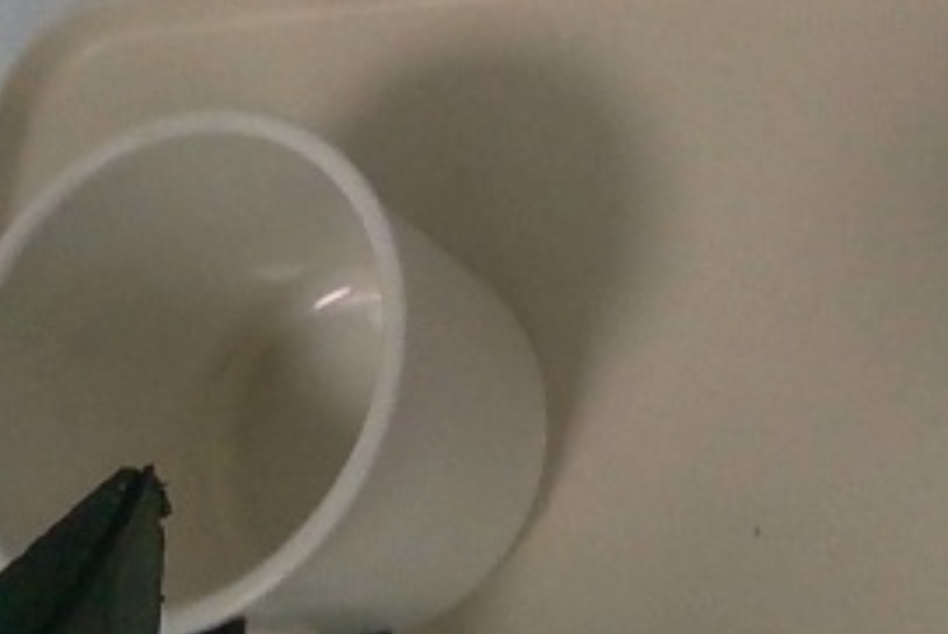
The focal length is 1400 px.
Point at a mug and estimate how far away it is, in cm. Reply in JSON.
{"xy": [204, 306], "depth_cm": 32.1}
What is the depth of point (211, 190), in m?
0.283
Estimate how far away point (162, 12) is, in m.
0.388
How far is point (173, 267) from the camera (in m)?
0.302
